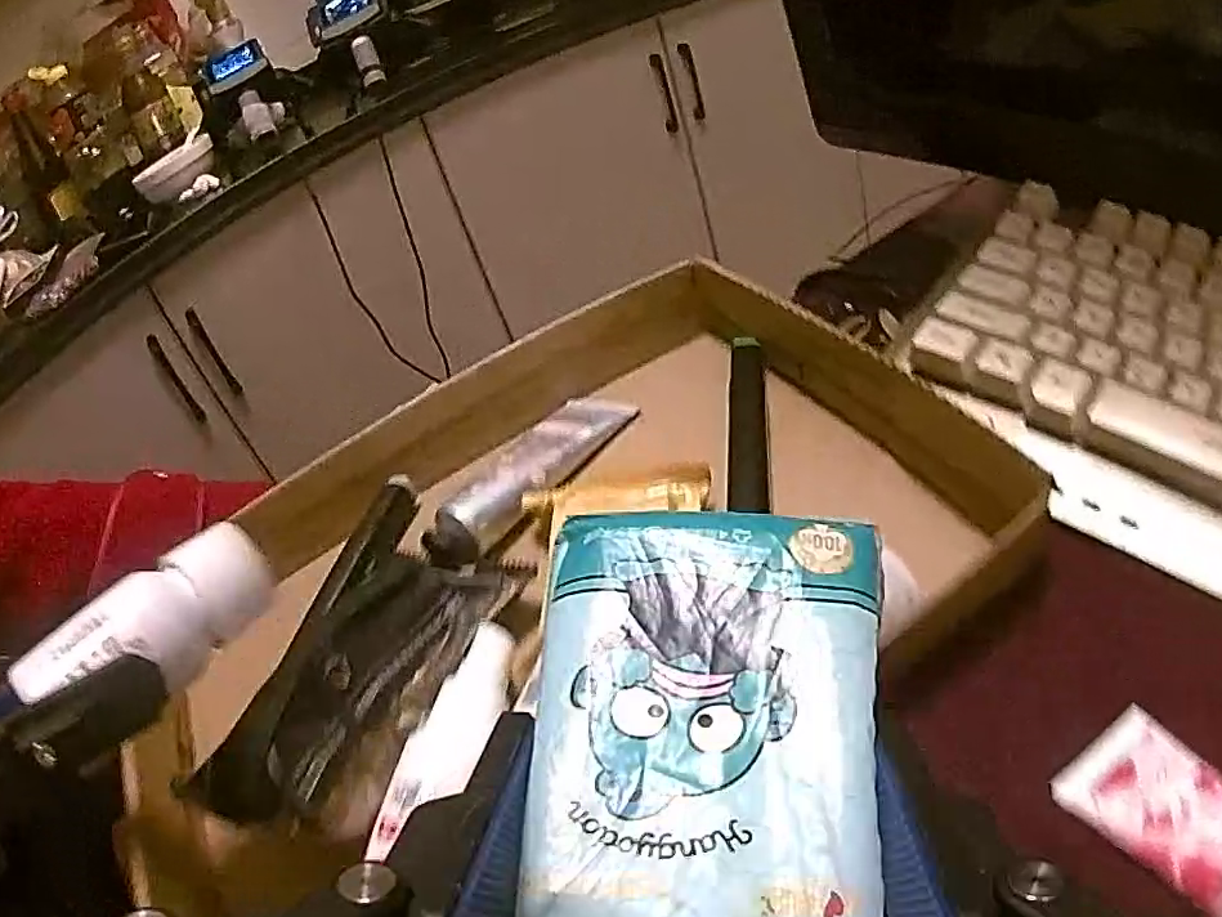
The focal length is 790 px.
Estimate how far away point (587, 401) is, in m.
0.344
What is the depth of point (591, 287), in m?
1.128
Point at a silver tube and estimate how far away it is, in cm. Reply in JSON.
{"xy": [531, 463], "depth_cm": 29.4}
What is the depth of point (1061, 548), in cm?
24.4
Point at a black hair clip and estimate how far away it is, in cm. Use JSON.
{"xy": [376, 656], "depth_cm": 22.6}
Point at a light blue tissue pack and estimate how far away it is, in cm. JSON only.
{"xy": [711, 681], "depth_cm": 11.4}
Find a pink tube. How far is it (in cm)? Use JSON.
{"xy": [1200, 836], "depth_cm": 16.1}
